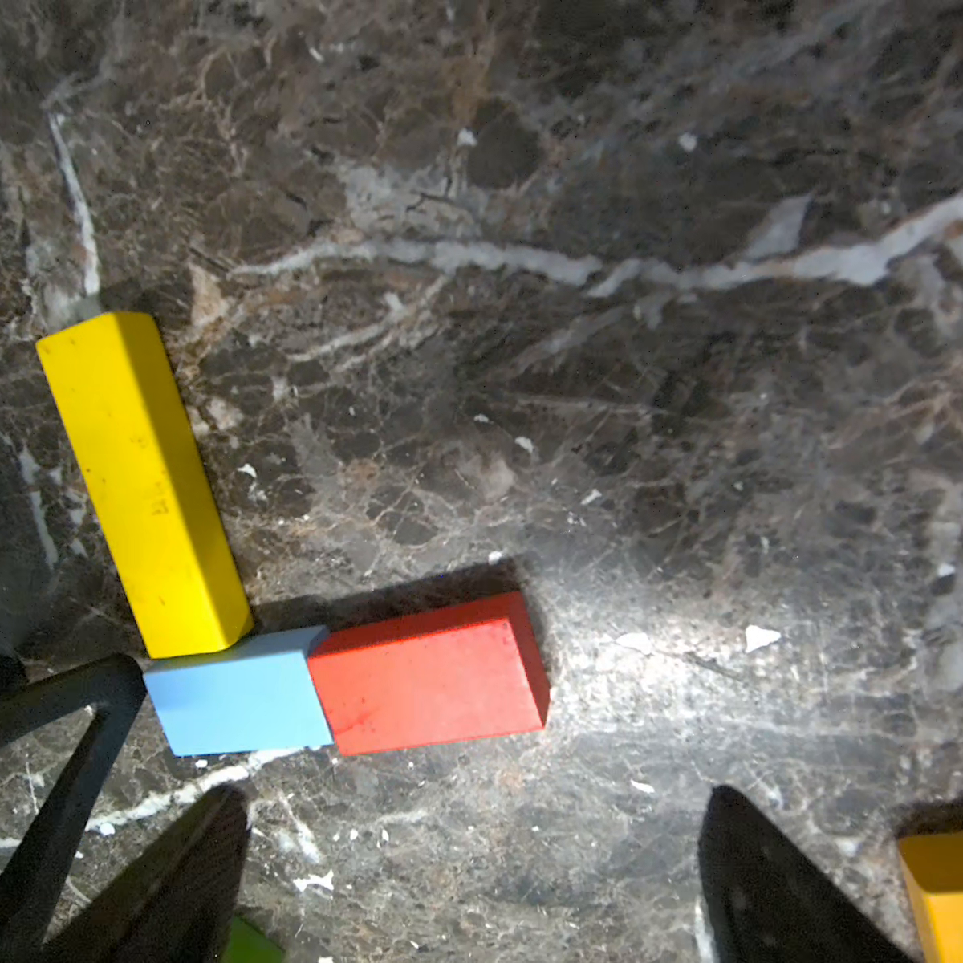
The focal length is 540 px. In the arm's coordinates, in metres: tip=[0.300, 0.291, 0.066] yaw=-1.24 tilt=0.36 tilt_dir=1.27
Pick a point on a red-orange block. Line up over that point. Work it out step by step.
Red-orange block: at (428, 676)
Where the gripper would land: (519, 675)
Error right in the image ~ -0.023 m
Error up in the image ~ -0.004 m
Image right, in the arm's axes = (cos(yaw), sin(yaw)) = (cos(-1.24), sin(-1.24)) = (0.325, -0.946)
Image up, in the arm's axes = (-sin(yaw), cos(yaw)) = (0.946, 0.325)
Move = error right * image right + error up * image up = -0.023 * (0.325, -0.946) + (-0.004) * (0.946, 0.325) = (-0.011, 0.020) m
New position = tip + move = (0.300, 0.291) + (-0.011, 0.020) = (0.289, 0.311) m
Distance to move = sqrt((-0.011)**2 + 0.020**2) = 0.023 m
Lined up before the move (within 0.02 m)? 0.023 >= 0.02, so no
